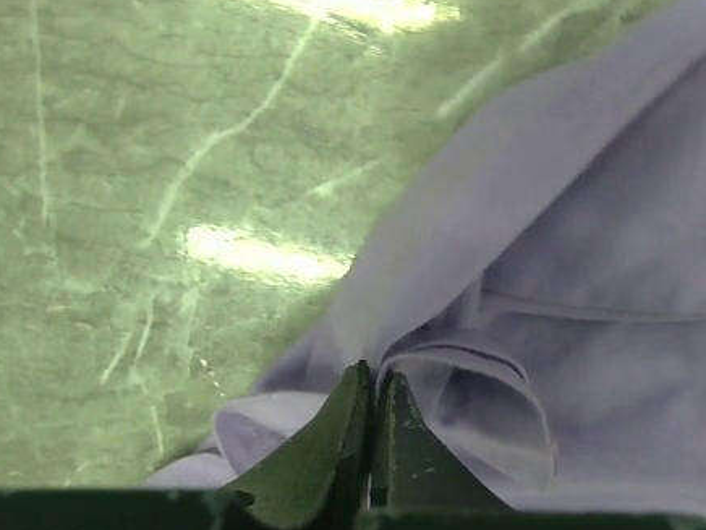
Checking point (263, 120) against point (428, 302), the one with less depth is point (428, 302).
The image puts point (221, 420) at a depth of 220 mm.
The camera sees point (478, 146) at a depth of 174 mm.
The estimated depth of point (491, 323) from the camera is 200 mm.
Relative to the camera, point (251, 89) sits at a depth of 195 mm.
Point (146, 425) has a depth from the camera of 236 mm.
Point (263, 120) and point (221, 420) sit about 101 mm from each other.
